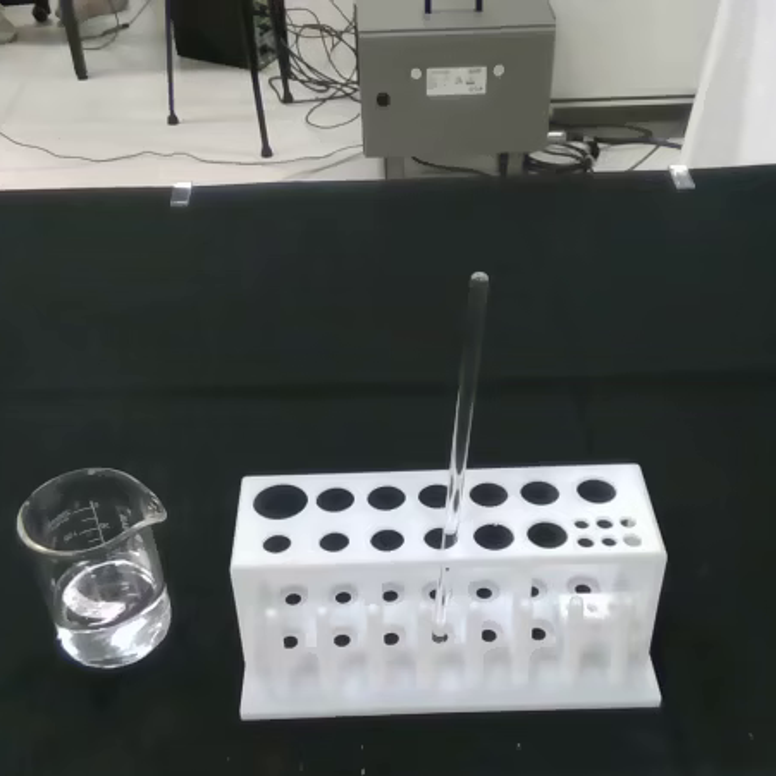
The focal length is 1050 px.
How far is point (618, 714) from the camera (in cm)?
57.6
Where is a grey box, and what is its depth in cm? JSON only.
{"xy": [418, 110], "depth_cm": 246.0}
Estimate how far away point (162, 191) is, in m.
1.059
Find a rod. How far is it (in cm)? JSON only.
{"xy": [480, 283], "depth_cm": 46.1}
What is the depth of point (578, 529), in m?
0.562
